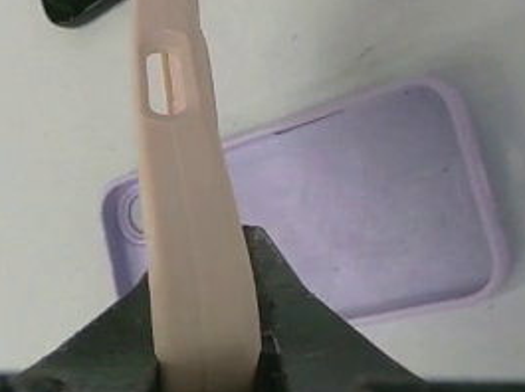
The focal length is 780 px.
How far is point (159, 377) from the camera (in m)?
0.081
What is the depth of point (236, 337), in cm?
9.0
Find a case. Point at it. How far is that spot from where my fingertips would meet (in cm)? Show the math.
Where the fingertips would meet: pixel (220, 241), depth ≈ 14.9 cm
Case: pixel (181, 129), depth ≈ 11.7 cm
Ahead = object depth - fingertip depth = 11.7 - 14.9 = -3.2 cm
Right of the fingertips ≈ -0.6 cm
Down from the fingertips ≈ -2.0 cm
Distance = √(ahead² + right² + down²) = √((-3.2)² + (-0.6)² + (-2.0)²) = 3.8 cm
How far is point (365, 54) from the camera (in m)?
0.277
